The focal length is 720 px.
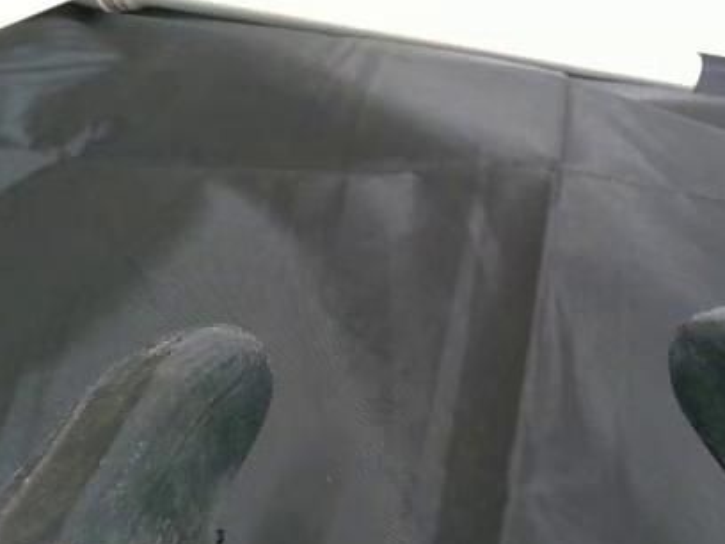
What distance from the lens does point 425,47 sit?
37.8cm

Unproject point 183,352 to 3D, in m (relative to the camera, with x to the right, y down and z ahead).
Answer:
(-0.021, 0.009, 0.086)

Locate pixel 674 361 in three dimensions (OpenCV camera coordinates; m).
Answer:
(0.045, 0.013, 0.101)

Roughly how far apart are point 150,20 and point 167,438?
0.35 meters

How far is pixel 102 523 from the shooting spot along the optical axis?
0.206 feet

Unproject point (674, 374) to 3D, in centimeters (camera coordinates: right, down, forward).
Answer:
(4.5, 1.5, 10.2)

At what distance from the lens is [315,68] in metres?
0.34

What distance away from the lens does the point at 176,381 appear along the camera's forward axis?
8.0 cm

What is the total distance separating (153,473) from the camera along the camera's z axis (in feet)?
0.23

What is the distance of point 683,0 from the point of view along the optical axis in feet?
1.40

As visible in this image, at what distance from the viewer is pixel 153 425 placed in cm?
7.3

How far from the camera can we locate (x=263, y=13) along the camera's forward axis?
0.38 m

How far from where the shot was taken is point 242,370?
0.09 m
